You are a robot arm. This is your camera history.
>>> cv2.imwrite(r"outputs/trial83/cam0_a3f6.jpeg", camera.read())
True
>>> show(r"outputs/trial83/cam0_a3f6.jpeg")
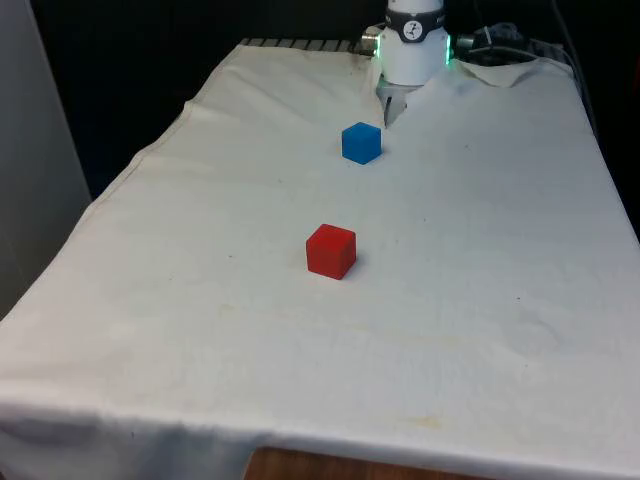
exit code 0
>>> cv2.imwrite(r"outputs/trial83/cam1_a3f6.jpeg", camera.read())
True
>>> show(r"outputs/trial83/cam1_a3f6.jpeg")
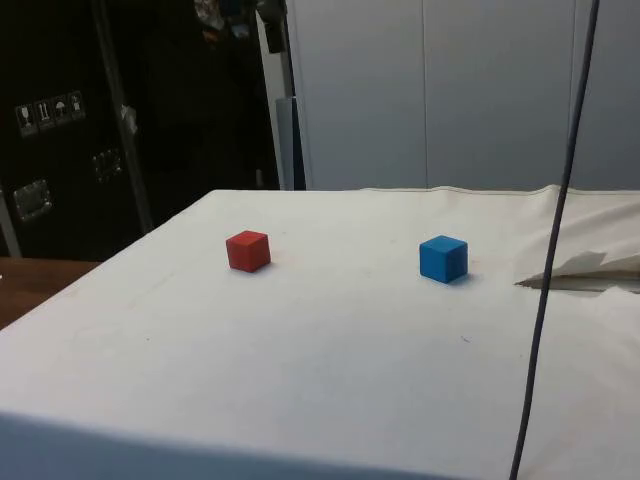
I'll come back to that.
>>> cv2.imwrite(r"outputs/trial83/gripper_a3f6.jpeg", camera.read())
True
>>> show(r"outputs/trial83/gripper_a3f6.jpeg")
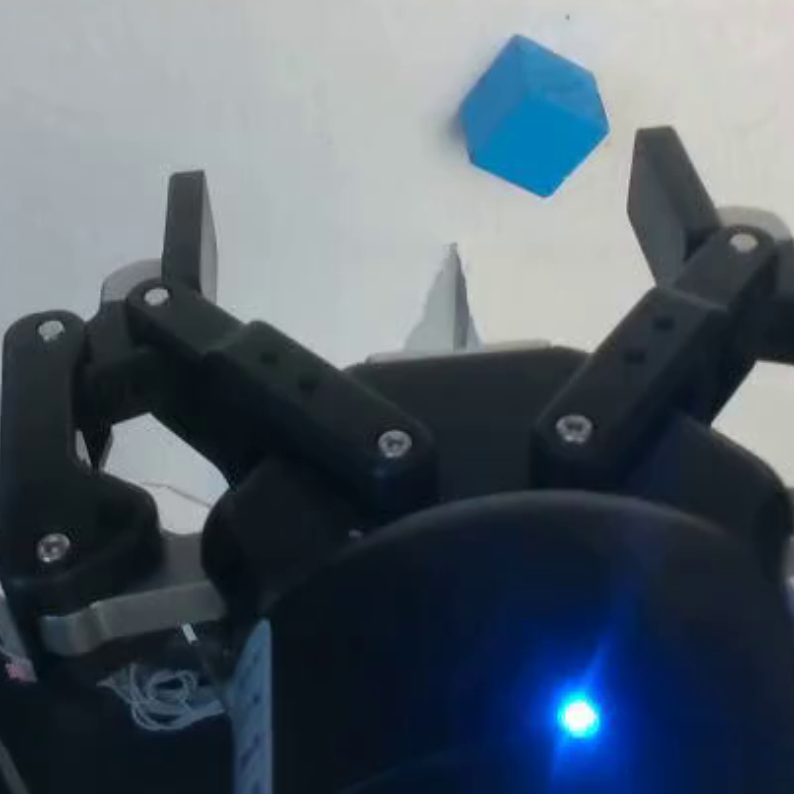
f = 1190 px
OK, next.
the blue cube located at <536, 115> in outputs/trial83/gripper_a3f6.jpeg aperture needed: 6.9 cm
